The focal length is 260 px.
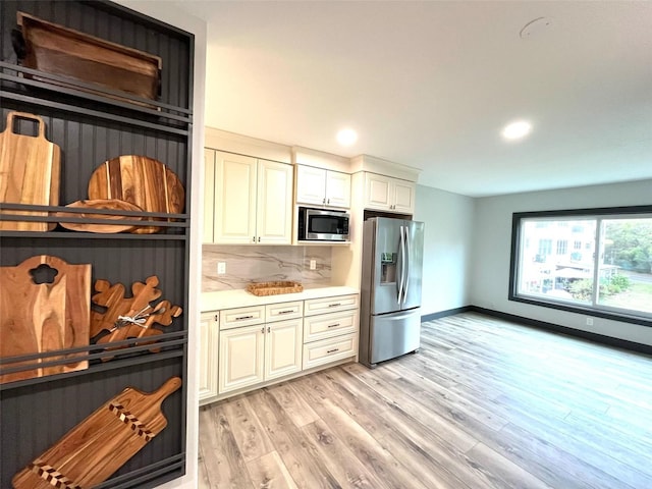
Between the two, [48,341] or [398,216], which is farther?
[398,216]

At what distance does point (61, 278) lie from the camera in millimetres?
1030

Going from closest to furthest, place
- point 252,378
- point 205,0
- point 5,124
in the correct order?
1. point 5,124
2. point 205,0
3. point 252,378

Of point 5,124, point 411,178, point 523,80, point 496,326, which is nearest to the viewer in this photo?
point 5,124

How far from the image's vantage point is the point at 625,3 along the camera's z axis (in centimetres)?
105

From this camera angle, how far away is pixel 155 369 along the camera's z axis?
1.24 meters

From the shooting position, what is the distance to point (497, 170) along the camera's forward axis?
3.51 m

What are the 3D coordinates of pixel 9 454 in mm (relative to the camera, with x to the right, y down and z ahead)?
(-1200, 798, 985)

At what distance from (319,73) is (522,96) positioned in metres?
1.37

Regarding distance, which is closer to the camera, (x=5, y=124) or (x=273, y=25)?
(x=5, y=124)

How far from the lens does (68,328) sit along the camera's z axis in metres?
1.03

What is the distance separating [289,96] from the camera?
1.86m

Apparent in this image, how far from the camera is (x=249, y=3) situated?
1.16 meters

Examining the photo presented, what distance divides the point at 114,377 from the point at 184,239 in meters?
0.67

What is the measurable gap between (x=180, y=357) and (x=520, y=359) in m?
3.99

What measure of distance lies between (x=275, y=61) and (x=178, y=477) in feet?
7.47

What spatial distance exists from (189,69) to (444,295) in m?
5.17

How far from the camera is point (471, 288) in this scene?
18.4ft

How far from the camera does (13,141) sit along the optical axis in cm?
94

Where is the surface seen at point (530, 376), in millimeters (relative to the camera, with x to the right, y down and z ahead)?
(2328, 1504, 2961)

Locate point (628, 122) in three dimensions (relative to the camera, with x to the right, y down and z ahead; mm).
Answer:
(2385, -961, 2051)

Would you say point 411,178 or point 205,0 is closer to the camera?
point 205,0

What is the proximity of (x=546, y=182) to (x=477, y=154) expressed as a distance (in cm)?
209
